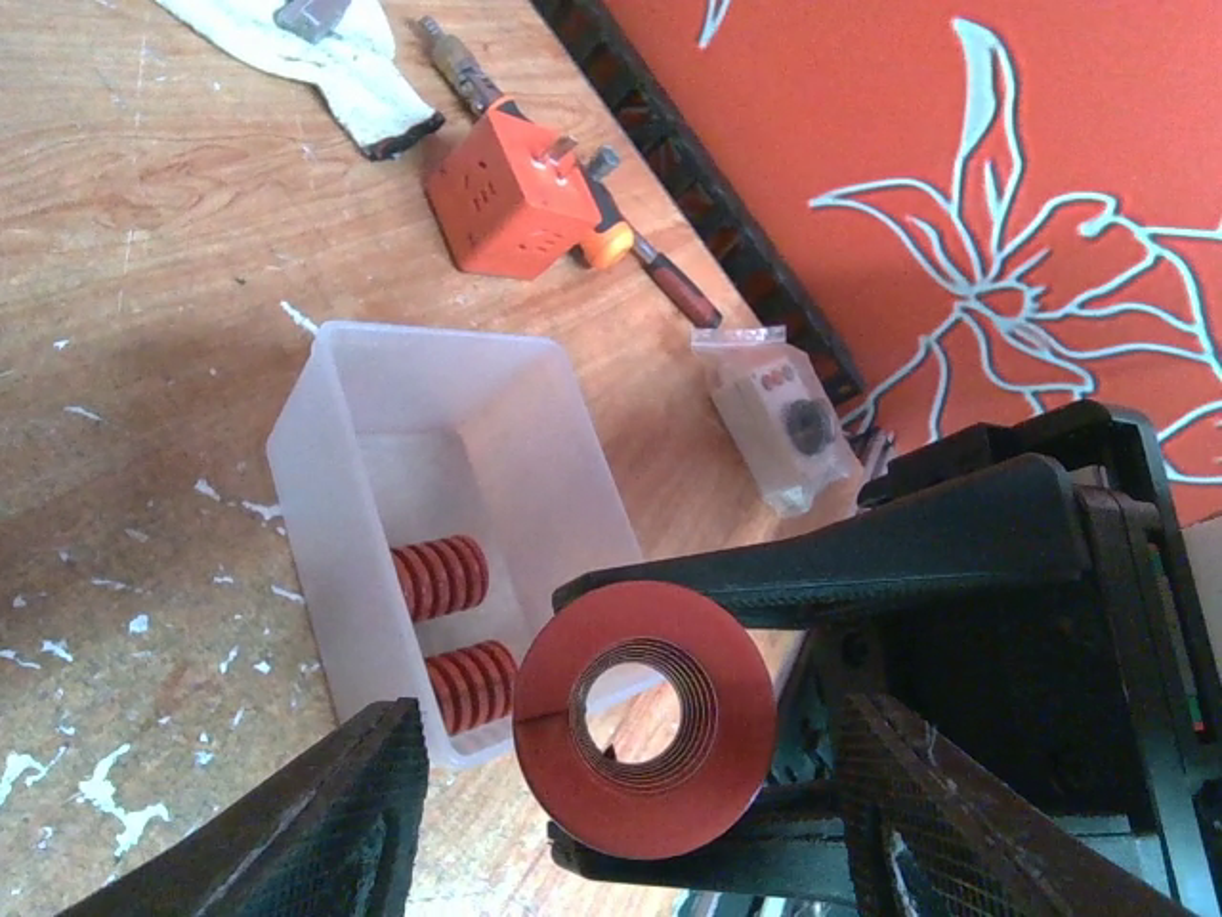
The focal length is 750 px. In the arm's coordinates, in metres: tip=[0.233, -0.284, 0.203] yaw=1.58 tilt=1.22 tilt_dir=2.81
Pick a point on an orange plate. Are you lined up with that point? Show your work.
Orange plate: pixel (673, 820)
Spot straight below the gripper: (629, 729)
Error right in the picture ≈ -0.001 m
Error up in the picture ≈ -0.012 m
Picture right, in the arm's axes = (cos(yaw), sin(yaw)) = (cos(1.58), sin(1.58)) = (-0.009, 1.000)
Picture up, in the arm's axes = (-sin(yaw), cos(yaw)) = (-1.000, -0.009)
Move = error right * picture right + error up * picture up = -0.001 * (-0.009, 1.000) + (-0.012) * (-1.000, -0.009) = (0.012, -0.001) m
Goal = tip + move = (0.233, -0.284) + (0.012, -0.001) = (0.245, -0.285) m
Distance to move = sqrt(0.012^2 + (-0.001)^2) = 0.012 m
Lined up (within 0.02 m)? 0.012 < 0.02, so yes
